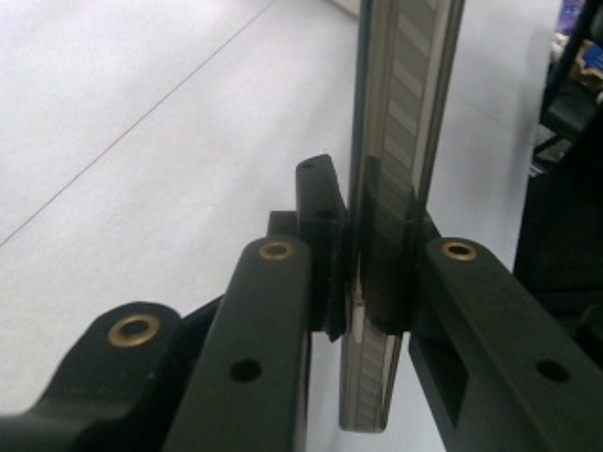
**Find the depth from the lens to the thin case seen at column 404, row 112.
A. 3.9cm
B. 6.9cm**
B. 6.9cm

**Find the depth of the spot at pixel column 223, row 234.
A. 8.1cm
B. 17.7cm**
B. 17.7cm

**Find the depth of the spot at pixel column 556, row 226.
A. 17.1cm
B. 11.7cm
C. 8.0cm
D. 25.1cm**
D. 25.1cm

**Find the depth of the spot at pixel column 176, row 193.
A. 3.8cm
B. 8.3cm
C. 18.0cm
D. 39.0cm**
C. 18.0cm

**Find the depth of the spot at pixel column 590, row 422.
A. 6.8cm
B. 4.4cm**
B. 4.4cm

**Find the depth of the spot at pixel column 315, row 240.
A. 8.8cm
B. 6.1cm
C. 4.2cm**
A. 8.8cm

